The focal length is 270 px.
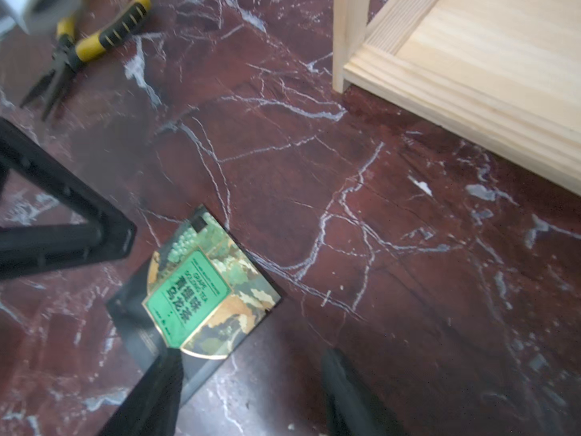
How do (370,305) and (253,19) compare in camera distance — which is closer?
(370,305)

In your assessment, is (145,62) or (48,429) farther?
(145,62)

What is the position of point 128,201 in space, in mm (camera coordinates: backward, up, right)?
(-188, 12, -123)

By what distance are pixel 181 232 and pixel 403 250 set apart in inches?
5.32

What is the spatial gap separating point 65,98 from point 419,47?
30.1cm

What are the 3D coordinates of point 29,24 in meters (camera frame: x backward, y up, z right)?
(-0.097, 0.077, -0.111)

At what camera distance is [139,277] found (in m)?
0.171

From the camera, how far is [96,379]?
6.16 inches

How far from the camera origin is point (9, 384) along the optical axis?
162 millimetres

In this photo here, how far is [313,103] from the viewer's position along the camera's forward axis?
18.9cm

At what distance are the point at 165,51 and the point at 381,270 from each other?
242 mm

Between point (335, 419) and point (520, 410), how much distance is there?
0.093 meters

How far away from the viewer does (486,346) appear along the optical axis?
5.56 inches

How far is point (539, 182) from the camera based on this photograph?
157mm

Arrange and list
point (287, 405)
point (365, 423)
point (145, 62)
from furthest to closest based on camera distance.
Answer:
point (145, 62) → point (287, 405) → point (365, 423)

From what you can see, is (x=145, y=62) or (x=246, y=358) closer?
(x=246, y=358)

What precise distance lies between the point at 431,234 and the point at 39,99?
0.355 metres

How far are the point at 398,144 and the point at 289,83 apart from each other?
8.6 cm

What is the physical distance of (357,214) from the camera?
0.540 ft

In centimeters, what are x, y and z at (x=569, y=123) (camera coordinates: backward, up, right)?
(-14.2, 4.1, 12.4)

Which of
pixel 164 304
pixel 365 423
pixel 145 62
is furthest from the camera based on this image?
pixel 145 62

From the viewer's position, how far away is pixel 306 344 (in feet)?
0.490

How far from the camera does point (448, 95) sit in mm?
150
